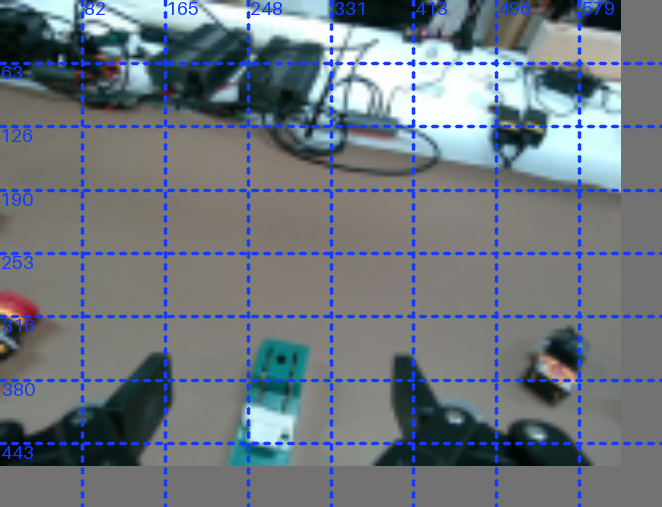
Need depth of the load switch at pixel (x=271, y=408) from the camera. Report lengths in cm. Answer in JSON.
{"estimate_cm": 29.4}
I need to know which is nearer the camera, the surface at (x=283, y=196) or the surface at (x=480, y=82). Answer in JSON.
{"estimate": "surface at (x=283, y=196)"}
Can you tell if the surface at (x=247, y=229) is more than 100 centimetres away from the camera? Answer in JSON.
{"estimate": false}
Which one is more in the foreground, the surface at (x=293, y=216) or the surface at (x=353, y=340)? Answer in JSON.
{"estimate": "surface at (x=353, y=340)"}
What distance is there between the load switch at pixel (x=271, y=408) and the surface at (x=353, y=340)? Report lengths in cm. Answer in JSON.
{"estimate_cm": 11.7}
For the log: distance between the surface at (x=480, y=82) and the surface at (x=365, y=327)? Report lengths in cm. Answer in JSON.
{"estimate_cm": 78.9}
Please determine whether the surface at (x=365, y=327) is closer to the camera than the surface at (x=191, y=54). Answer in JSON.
{"estimate": true}
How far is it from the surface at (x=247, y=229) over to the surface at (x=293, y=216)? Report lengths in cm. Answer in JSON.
{"estimate_cm": 6.4}
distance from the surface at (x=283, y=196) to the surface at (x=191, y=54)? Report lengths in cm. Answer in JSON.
{"estimate_cm": 40.0}
